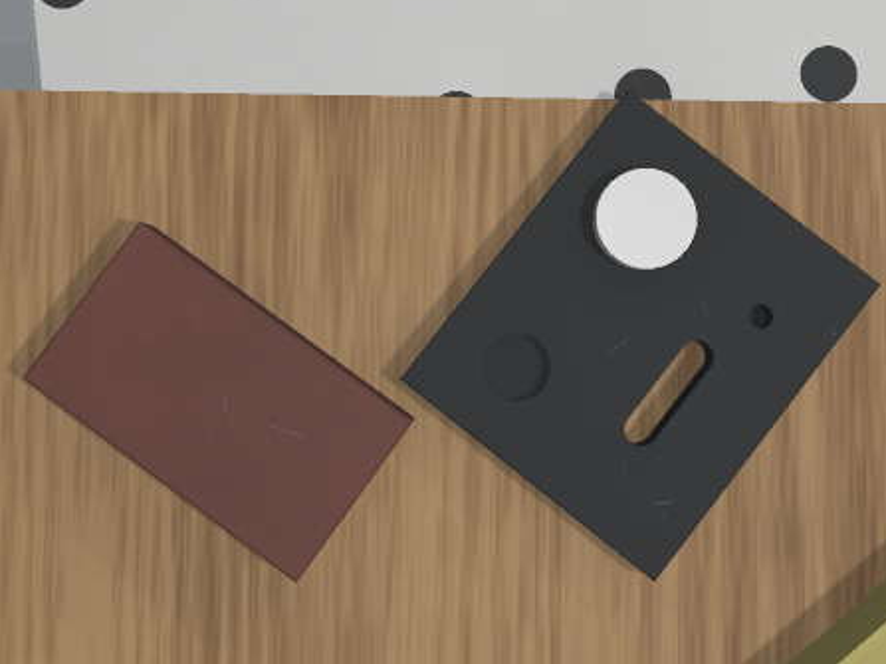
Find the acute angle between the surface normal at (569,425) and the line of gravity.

0°

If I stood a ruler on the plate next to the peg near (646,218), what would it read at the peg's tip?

0.007 m

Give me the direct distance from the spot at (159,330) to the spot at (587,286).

0.120 m

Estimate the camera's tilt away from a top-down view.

0°

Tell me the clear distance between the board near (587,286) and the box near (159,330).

0.006 m

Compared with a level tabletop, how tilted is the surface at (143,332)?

0°

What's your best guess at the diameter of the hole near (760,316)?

0.007 m

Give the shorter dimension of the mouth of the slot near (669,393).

0.009 m

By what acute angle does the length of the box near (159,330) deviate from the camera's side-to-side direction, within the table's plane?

36°

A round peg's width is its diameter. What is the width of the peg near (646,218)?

0.028 m

